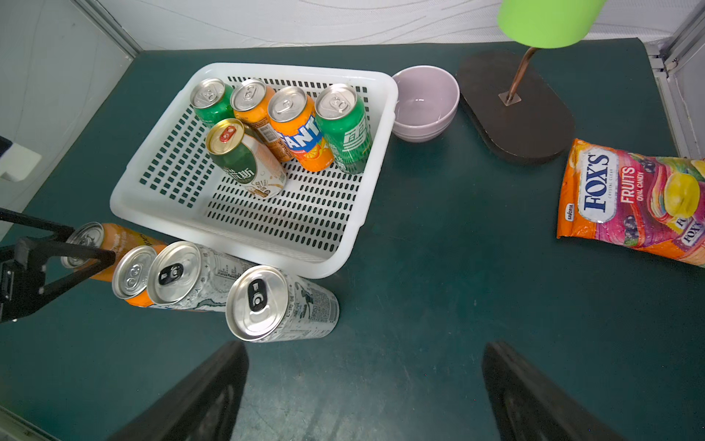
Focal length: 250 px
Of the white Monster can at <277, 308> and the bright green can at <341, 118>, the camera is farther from the bright green can.
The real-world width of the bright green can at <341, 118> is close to six centimetres.
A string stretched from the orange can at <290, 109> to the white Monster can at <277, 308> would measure twenty-four centimetres.
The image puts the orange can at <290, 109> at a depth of thirty-two centimetres.
